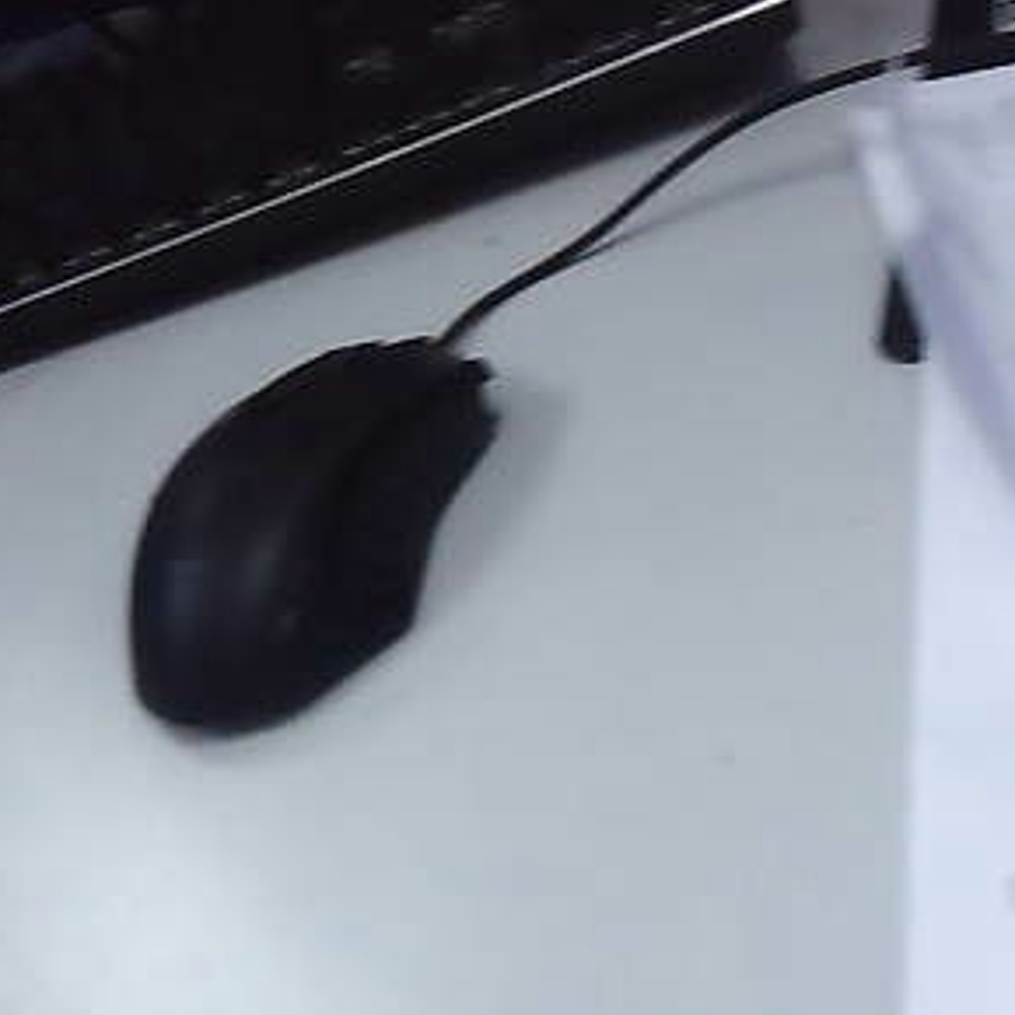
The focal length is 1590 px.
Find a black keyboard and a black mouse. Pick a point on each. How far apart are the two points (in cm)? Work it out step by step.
Black keyboard: pixel (505, 5), depth ≈ 48.9 cm
Black mouse: pixel (295, 519), depth ≈ 33.4 cm
Difference across the image ≈ 17.1 cm
Depth difference = 48.9 − 33.4 = 15.5 cm
Total distance = √(difference across the image² + depth difference²) = √(17.1² + 15.5²) = 23.1 cm
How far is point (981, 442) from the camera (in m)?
0.326
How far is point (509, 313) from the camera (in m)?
0.430
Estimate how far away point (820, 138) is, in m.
0.443
